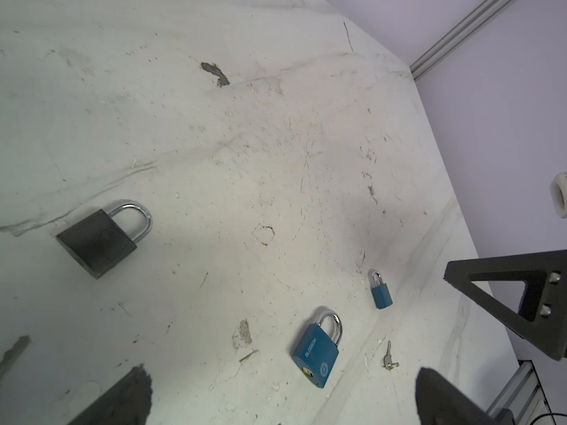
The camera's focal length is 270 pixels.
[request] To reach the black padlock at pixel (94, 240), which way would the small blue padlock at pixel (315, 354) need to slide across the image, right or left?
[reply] left
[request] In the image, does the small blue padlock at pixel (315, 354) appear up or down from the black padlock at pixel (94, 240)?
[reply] down
